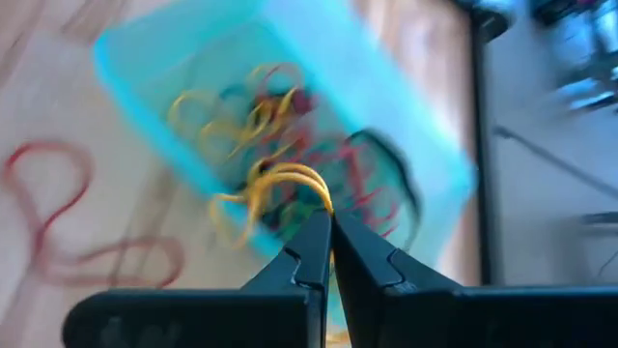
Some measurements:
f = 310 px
[request] closer to camera: the spot at [567, 181] or the spot at [216, 155]? Reply in plain English.
[reply] I'd say the spot at [216, 155].
[request] Which of these two is further from the camera: the spot at [569, 38], the spot at [54, 195]? Reply in plain English.
[reply] The spot at [569, 38].
[request] Length of the straight line joining the spot at [251, 228] and the spot at [544, 77]? Measure in m. Reply in plain English.
[reply] Roughly 3.18 m in a straight line.
[request] What is the depth value of the spot at [544, 77]? Measure in m. Reply in plain English.
[reply] The depth is 2.56 m.
[request] Tell me the distance from the camera to the spot at [251, 228]. Measure in m. Reply in plain English.
[reply] It's about 0.23 m away.
[request] From the viewpoint of this shot, is the spot at [522, 61] under 1 m away? Return a boolean.
[reply] False
[request] Distance of the spot at [567, 181] relative to the spot at [54, 195]? Measure in m. Reply in plain English.
[reply] Close to 3.02 m.
